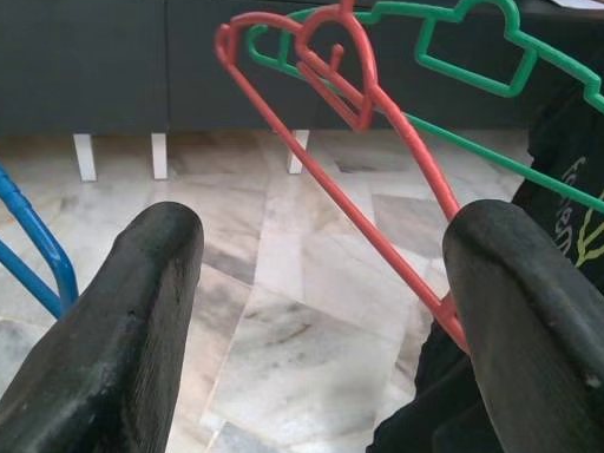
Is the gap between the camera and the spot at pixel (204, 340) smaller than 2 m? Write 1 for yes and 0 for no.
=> 1
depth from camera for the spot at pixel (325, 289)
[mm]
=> 1079 mm.
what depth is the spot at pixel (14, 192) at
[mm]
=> 146 mm.
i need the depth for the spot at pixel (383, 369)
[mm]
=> 956 mm.
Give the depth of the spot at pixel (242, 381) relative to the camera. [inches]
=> 34.9 in.
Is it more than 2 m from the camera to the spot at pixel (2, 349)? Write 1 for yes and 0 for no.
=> 0
